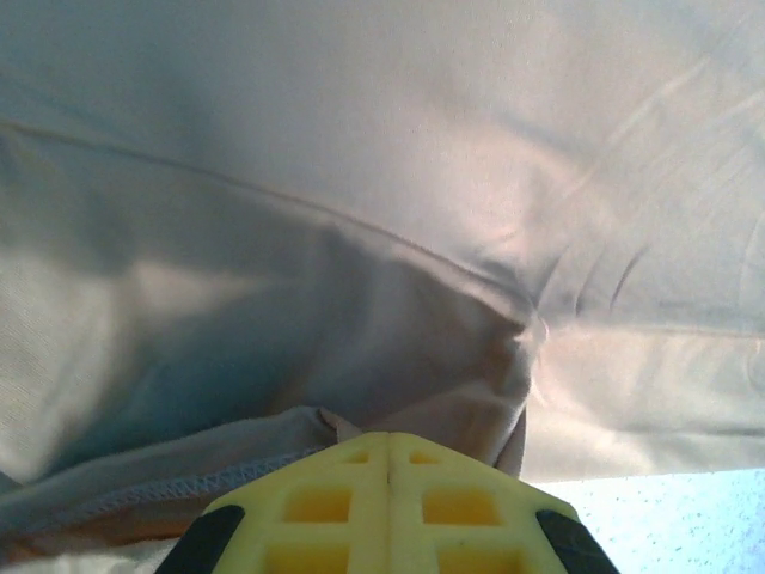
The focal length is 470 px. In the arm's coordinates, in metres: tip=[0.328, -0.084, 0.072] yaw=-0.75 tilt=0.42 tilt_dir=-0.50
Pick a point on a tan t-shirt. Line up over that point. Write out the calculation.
Tan t-shirt: at (396, 299)
Where the gripper would land: (312, 331)
Gap right in the picture ≈ 0.028 m
Gap up in the picture ≈ 0.007 m
Picture right, in the arm's axes = (cos(yaw), sin(yaw)) = (cos(-0.75), sin(-0.75)) = (0.732, -0.682)
Picture up, in the arm's axes = (-sin(yaw), cos(yaw)) = (0.682, 0.732)
Move = gap right × picture right + gap up × picture up = 0.028 × (0.732, -0.682) + 0.007 × (0.682, 0.732) = (0.025, -0.014) m
Goal = tip + move = (0.328, -0.084) + (0.025, -0.014) = (0.353, -0.098) m
Distance to move = √(0.025² + (-0.014)²) = 0.029 m
Lined up already (within 0.02 m)? 0.029 ≥ 0.02, so no
